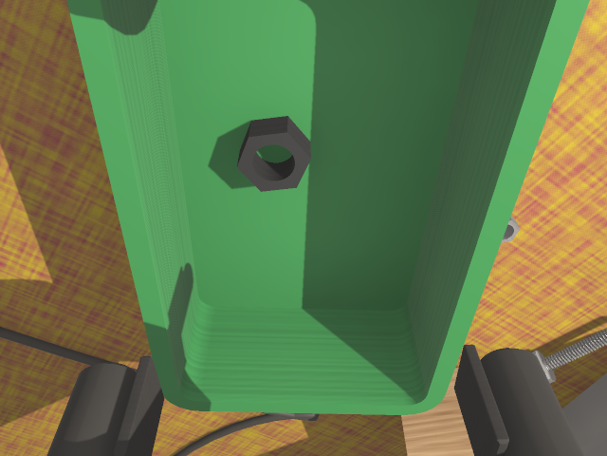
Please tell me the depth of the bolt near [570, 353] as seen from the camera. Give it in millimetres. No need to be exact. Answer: 220 mm
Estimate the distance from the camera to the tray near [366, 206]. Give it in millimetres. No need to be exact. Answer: 178 mm
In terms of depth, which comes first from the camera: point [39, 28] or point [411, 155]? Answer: point [39, 28]
